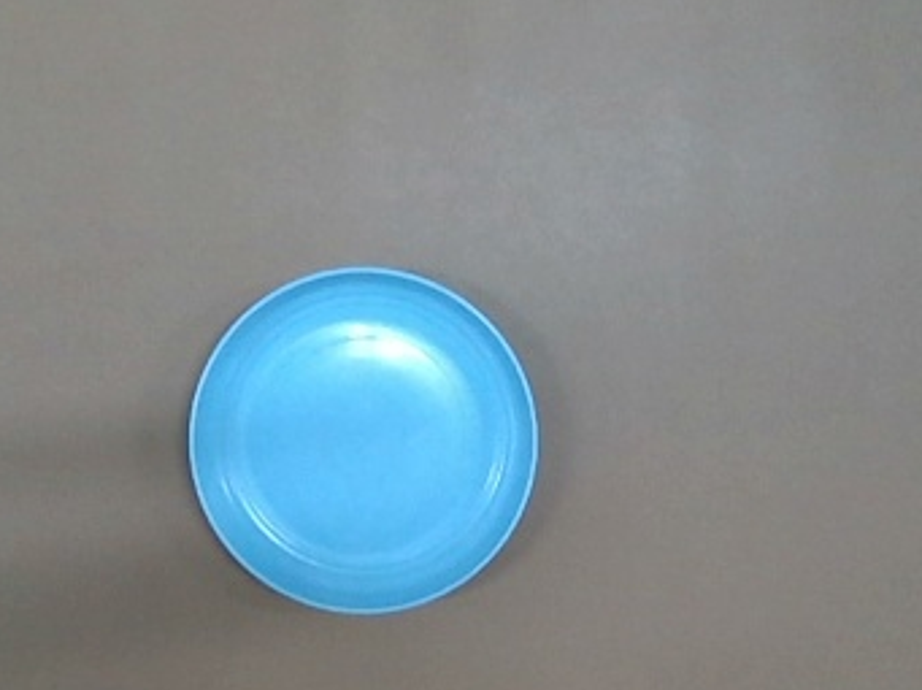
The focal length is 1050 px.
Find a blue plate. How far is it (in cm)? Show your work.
Location: (363, 442)
Endpoints: (187, 441), (539, 441)
Apparent span = 539 − 187 = 352 px
Actual span ≈ 19.9 cm
Distance = focal length × actual span / apparent span = 1050 × 19.9 / 352 = 59.4 cm
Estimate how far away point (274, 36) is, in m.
0.598
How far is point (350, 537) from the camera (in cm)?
61.2
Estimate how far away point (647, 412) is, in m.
0.614
